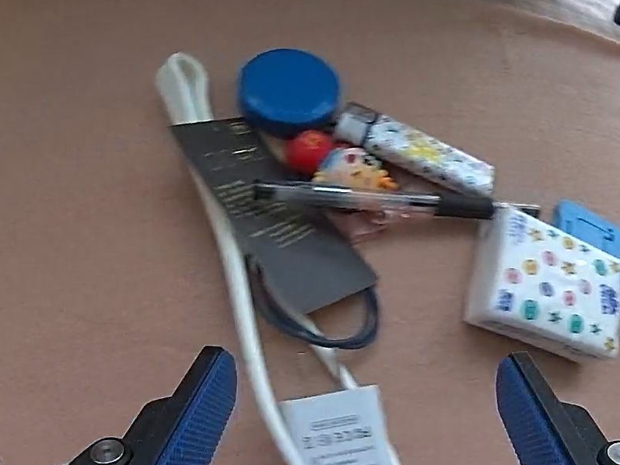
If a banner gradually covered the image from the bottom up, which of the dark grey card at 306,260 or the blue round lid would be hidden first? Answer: the dark grey card
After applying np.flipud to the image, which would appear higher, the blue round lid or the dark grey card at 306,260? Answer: the dark grey card
